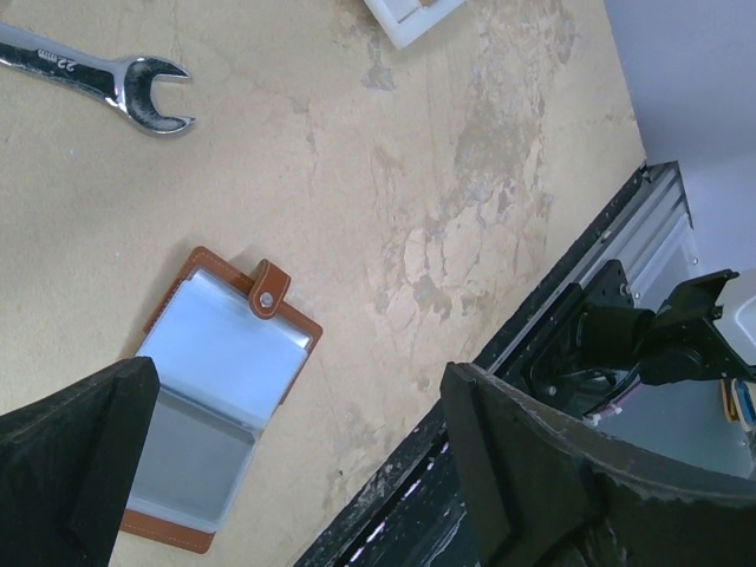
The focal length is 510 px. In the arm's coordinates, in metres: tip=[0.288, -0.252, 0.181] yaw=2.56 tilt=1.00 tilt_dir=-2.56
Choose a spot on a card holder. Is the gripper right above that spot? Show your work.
Card holder: at (230, 339)
Where the gripper would land: (158, 339)
Gap right in the image: about 0.042 m
Gap up in the image: about -0.001 m
Image right, in the arm's axes = (cos(yaw), sin(yaw)) = (cos(2.56), sin(2.56)) = (-0.836, 0.549)
Image up, in the arm's axes = (-sin(yaw), cos(yaw)) = (-0.549, -0.836)
Move = gap right * image right + gap up * image up = 0.042 * (-0.836, 0.549) + (-0.001) * (-0.549, -0.836) = (-0.035, 0.024) m
New position = tip + move = (0.288, -0.252) + (-0.035, 0.024) = (0.253, -0.228) m
Length of the move = sqrt((-0.035)^2 + 0.024^2) = 0.042 m
Lined up (within 0.02 m)? 0.042 >= 0.02, so no
